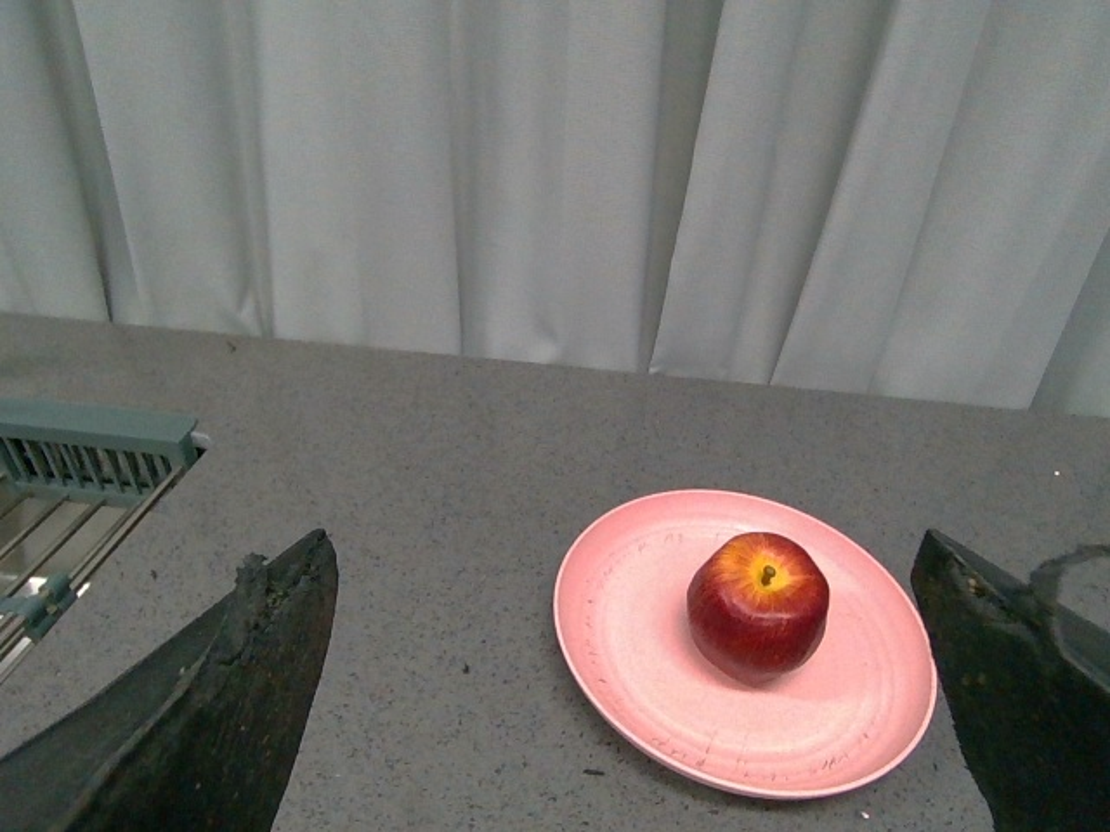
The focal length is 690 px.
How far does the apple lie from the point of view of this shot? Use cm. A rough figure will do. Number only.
37
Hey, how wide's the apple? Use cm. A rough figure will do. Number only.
8
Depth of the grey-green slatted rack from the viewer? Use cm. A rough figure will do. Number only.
62
